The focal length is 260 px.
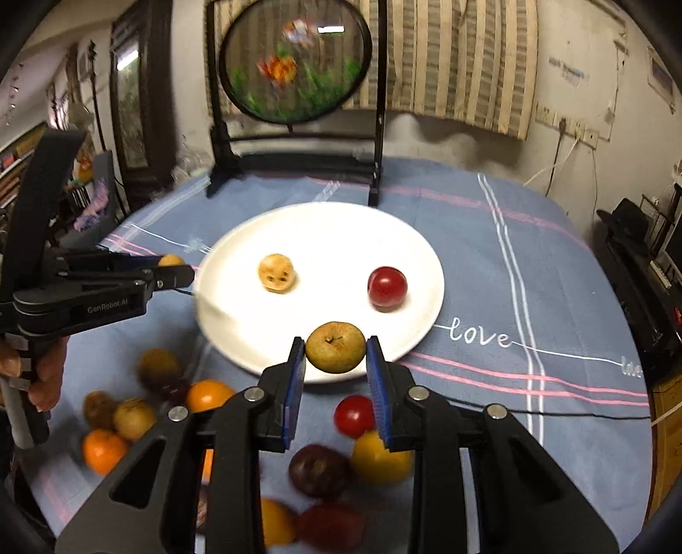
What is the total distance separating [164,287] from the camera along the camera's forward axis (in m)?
0.156

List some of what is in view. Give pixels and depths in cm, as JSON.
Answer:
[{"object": "small olive-brown pear-like fruit", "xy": [335, 347], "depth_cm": 11.0}]

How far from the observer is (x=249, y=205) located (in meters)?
0.418

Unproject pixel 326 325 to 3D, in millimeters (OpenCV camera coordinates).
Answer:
(-5, 21, 119)

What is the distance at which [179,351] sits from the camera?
21.7cm

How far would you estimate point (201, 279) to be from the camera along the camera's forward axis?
0.822 ft

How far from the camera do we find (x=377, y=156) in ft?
1.405

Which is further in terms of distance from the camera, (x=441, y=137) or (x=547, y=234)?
(x=441, y=137)

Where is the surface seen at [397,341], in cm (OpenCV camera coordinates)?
(5.0, 5.2, 20.8)

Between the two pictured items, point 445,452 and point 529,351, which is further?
point 529,351

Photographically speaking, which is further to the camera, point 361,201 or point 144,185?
point 144,185

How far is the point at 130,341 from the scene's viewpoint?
221 mm

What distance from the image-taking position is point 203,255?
0.999 ft

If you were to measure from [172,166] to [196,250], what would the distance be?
54.64 inches

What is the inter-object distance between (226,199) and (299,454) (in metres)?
0.442

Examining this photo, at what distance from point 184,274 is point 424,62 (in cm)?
98.8

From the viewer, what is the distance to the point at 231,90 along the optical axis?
39.2cm

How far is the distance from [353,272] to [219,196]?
1.127ft
